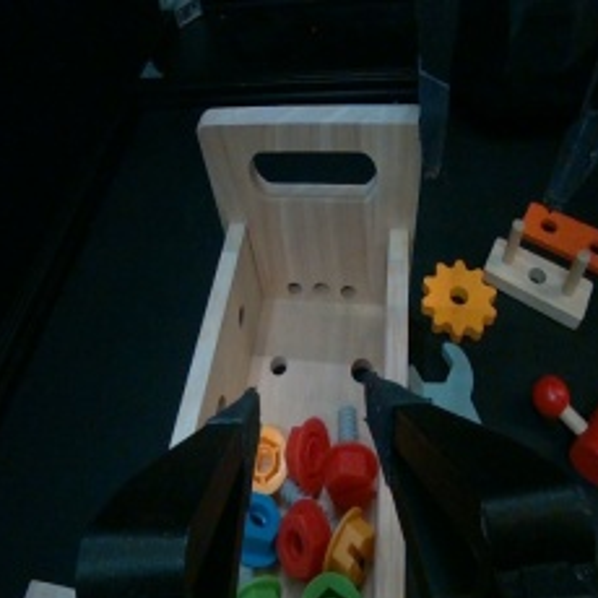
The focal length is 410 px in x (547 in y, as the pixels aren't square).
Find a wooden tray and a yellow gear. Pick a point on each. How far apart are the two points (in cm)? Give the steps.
Wooden tray: at (310, 287), depth ≈ 30.4 cm
Yellow gear: at (458, 302), depth ≈ 31.7 cm
Gap across the image ≈ 11.6 cm
Depth gap = 31.7 − 30.4 = 1.3 cm
Total distance = √(gap across the image² + depth gap²) = √(11.6² + 1.3²) = 11.7 cm
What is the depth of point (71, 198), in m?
0.410
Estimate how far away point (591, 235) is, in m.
0.328
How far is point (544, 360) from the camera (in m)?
0.286
